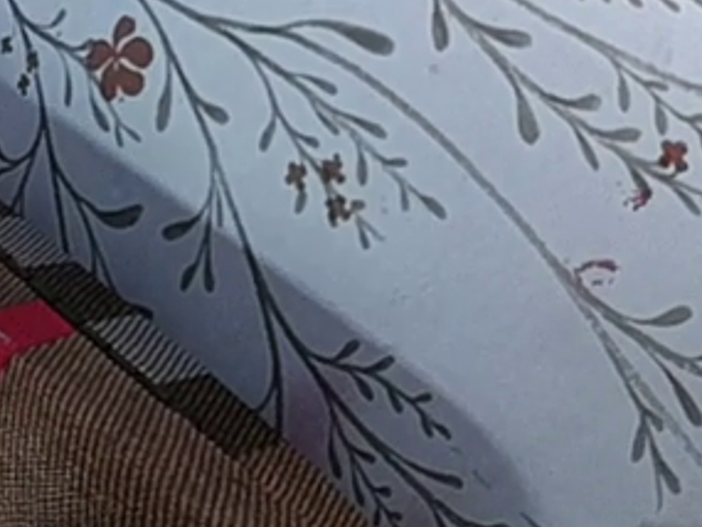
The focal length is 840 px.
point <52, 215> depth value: 15 cm.
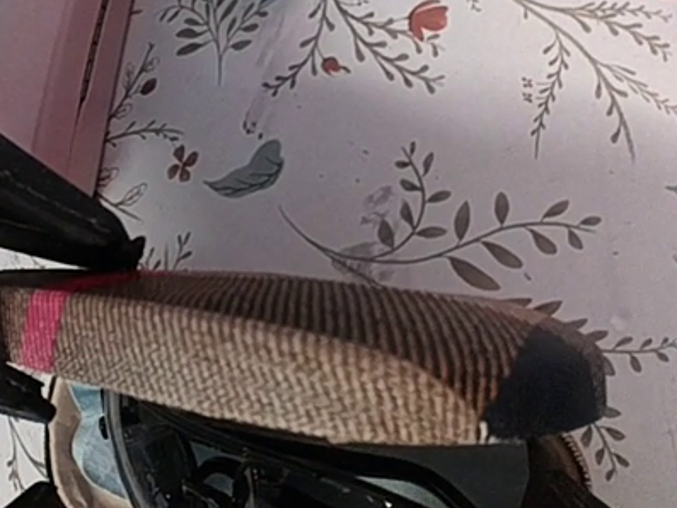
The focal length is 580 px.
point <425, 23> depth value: 14 cm.
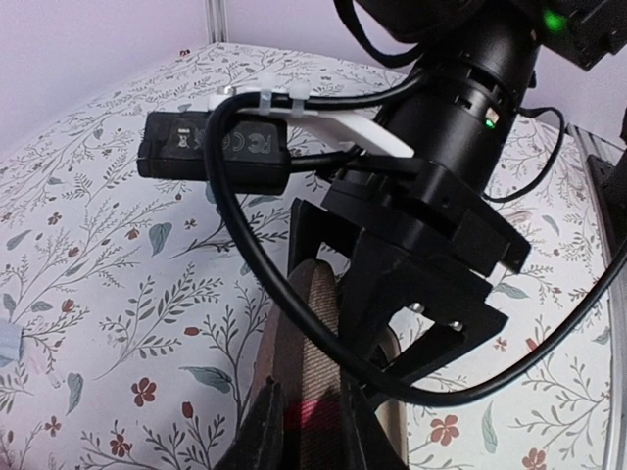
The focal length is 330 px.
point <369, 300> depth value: 10 cm.
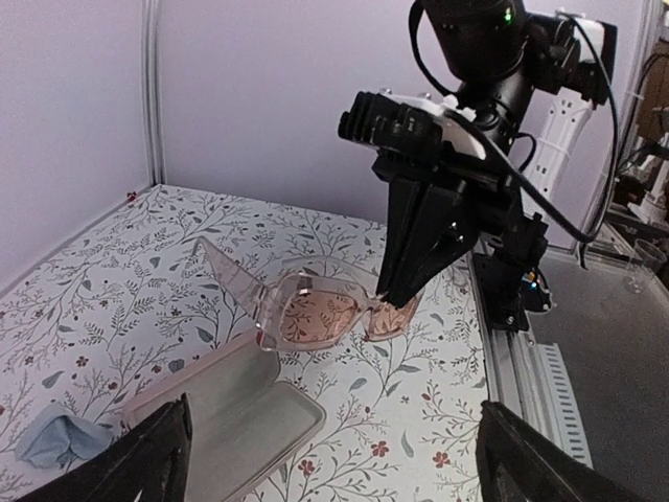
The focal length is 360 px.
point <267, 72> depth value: 65 cm.
